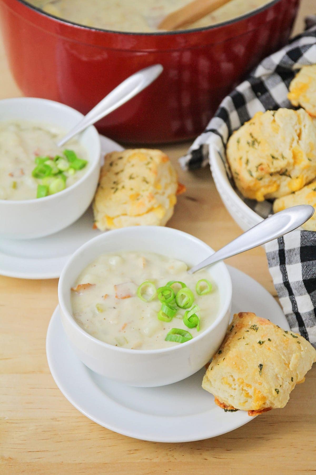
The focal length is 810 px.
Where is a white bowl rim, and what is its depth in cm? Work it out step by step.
Location: (141, 351)
Endpoints: (58, 289), (231, 294)
Apparent size = sqrt((231 - 58)^2 + (294 - 289)^2) = 173 px
Real size ≈ 11.4 cm
Depth = focal length * real size / apparent size = 810 * 11.4 / 173 = 53.4 cm
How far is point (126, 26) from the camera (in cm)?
76.5
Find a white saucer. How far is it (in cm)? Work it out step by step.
Location: (161, 402)
Endpoints: (74, 405), (288, 327)
Apparent size = sqrt((288 - 74)^2 + (405 - 327)^2) = 228 px
Real size ≈ 15.2 cm
Depth = focal length * real size / apparent size = 810 * 15.2 / 228 = 54.0 cm
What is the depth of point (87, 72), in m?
0.701
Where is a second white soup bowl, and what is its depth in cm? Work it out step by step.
Location: (143, 358)
Endpoints: (139, 226), (151, 385)
Apparent size = sqrt((151 - 139)^2 + (385 - 226)^2) = 159 px
Real size ≈ 10.5 cm
Depth = focal length * real size / apparent size = 810 * 10.5 / 159 = 53.5 cm
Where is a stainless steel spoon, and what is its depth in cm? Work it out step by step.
Location: (116, 98)
Endpoints: (57, 144), (160, 65)
Apparent size = sqrt((160 - 57)^2 + (144 - 65)^2) = 130 px
Real size ≈ 11.0 cm
Depth = focal length * real size / apparent size = 810 * 11.0 / 130 = 68.5 cm
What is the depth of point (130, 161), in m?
0.680
